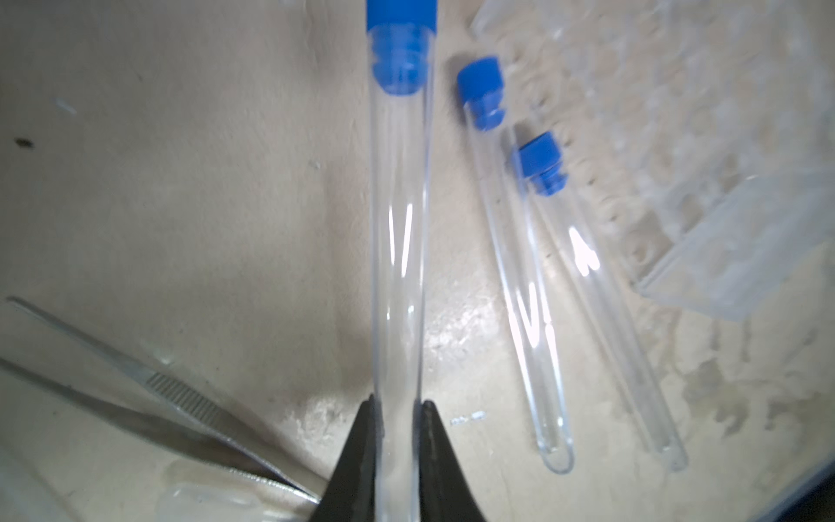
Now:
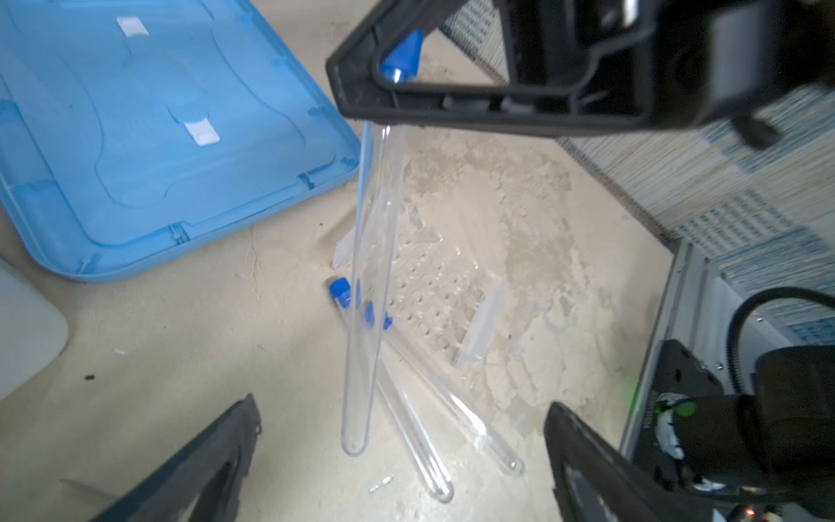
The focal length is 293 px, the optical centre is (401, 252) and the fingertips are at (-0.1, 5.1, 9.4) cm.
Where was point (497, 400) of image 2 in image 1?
[678, 358]
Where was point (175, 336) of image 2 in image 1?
[160, 101]
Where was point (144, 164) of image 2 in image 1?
out of view
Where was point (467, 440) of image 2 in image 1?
[610, 399]
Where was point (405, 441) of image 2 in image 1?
[519, 373]
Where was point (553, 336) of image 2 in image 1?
[822, 285]
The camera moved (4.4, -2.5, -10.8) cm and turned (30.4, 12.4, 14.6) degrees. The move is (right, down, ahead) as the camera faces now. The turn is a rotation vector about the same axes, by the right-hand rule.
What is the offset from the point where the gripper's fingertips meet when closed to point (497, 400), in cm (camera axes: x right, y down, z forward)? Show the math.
Match in image 1: (678, 358)
Lens distortion: small
Corrected for the turn = (678, 358) rotated by (-30.4, -12.4, -14.6) degrees = (675, 458)
Disparity in x = 675 − 497 = 178 px
Pixels from centre = 675 − 401 = 274 px
Depth = (focal length × move right − pixels from centre × move ahead) ÷ disparity = (293 × 4.4 − 274 × (-10.8)) ÷ 178 = (1289.2 − (-2959.2)) ÷ 178 = 4248.4 ÷ 178 = 23.9 cm
Right of the camera ≈ 7.9 cm
Down from the camera ≈ 11.4 cm
Offset = (right, down, depth) − fingertips = (7.9, 11.4, 23.9) − (-0.1, 5.1, 9.4) = (8.0, 6.3, 14.5) cm
Is that point where the fingertips would close? no
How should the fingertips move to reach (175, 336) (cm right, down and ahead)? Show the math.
Match in image 1: (160, 101)
Lens distortion: small
Corrected for the turn = (160, 101) rotated by (-30.4, -12.4, -14.6) degrees = (39, 335)
Disparity in x = 39 − 175 = -136 px
Pixels from centre = 39 − 401 = -362 px
Depth = (focal length × move right − pixels from centre × move ahead) ÷ disparity = (293 × 4.4 − (-362) × (-10.8)) ÷ (-136) = (1289.2 − 3909.6) ÷ (-136) = -2620.4 ÷ (-136) = 19.3 cm
Right of the camera ≈ -14.9 cm
Down from the camera ≈ 5.2 cm
Offset = (right, down, depth) − fingertips = (-14.9, 5.2, 19.3) − (-0.1, 5.1, 9.4) = (-14.8, 0.1, 9.9) cm
Is that point where the fingertips would close? no
